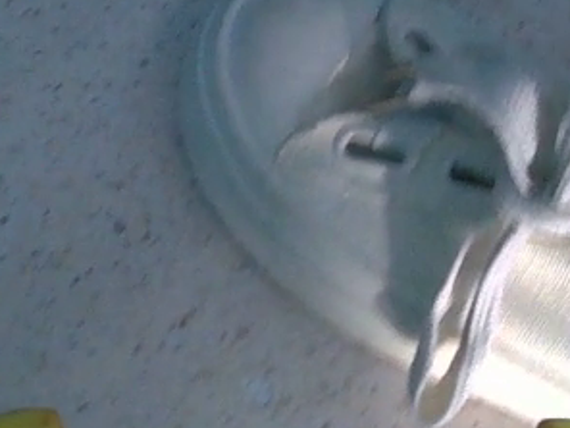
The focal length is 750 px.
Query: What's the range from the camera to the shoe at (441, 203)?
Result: 19.7 cm
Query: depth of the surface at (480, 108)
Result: 16.8 cm
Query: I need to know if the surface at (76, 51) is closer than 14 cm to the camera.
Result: no
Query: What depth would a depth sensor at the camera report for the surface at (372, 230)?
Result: 20.5 cm
